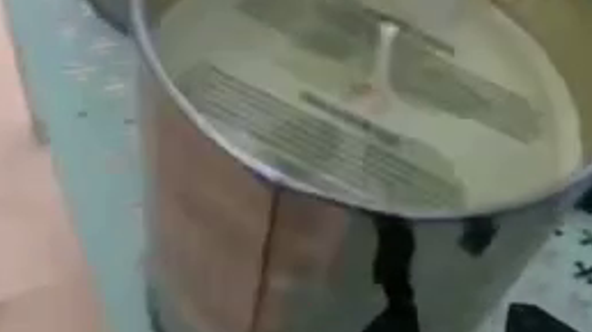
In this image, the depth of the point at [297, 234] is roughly 10.2 centimeters.
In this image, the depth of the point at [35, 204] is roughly 34.1 centimeters.
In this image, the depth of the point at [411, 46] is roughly 13.2 centimeters.
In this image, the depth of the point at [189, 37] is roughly 12.6 centimeters.
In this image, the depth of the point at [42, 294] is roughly 31.6 centimeters.
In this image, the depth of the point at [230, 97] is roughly 12.1 centimeters.
